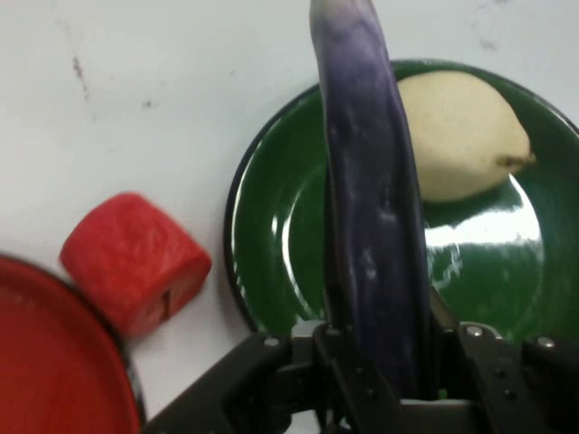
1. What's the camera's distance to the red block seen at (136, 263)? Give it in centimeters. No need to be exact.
28cm.
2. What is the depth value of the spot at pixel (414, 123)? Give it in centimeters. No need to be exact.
30cm.
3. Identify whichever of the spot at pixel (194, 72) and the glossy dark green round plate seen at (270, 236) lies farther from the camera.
The spot at pixel (194, 72).
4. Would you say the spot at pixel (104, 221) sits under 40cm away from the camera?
Yes.
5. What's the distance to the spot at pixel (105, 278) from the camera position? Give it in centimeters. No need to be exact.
28cm.
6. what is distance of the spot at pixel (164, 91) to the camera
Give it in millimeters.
374mm.
